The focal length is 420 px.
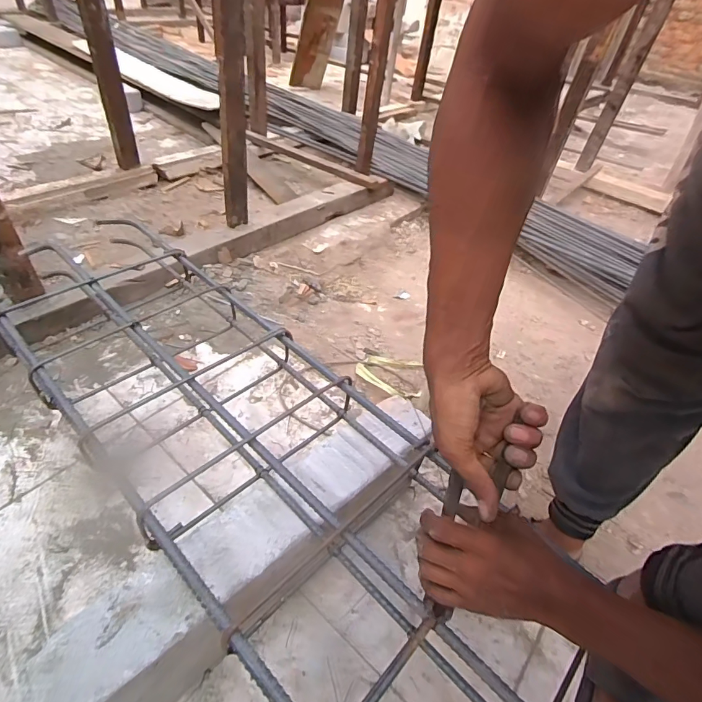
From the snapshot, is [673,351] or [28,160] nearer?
[673,351]

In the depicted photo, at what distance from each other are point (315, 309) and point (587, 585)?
3.495ft

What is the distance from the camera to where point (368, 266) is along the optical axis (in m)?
1.499

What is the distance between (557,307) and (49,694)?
1.523 meters

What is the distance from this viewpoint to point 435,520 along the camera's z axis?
1.240 ft

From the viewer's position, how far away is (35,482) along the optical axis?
28.73 inches

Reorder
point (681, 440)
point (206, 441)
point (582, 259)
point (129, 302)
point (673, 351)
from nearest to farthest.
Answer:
point (673, 351) → point (681, 440) → point (206, 441) → point (129, 302) → point (582, 259)

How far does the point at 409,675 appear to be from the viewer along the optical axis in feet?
1.943

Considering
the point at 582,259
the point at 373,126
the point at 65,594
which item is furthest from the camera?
the point at 373,126

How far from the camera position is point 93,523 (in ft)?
2.291

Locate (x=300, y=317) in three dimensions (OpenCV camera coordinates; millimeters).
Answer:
(-158, -100, 1276)

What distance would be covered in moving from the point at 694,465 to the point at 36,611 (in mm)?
1336

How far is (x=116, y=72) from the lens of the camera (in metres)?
1.419

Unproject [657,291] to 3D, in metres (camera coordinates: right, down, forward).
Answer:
(0.318, -0.061, 0.458)

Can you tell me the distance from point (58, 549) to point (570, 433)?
0.847 m

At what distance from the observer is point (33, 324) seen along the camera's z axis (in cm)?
93.3

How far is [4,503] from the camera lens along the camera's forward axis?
0.697 m

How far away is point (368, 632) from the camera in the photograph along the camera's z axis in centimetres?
62.8

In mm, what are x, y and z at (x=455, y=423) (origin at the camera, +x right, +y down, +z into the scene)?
(83, 59, 340)

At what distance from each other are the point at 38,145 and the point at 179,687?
2.132m

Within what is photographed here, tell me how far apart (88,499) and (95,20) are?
57.80 inches

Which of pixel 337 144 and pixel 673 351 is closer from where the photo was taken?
pixel 673 351

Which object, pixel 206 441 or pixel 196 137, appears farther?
pixel 196 137
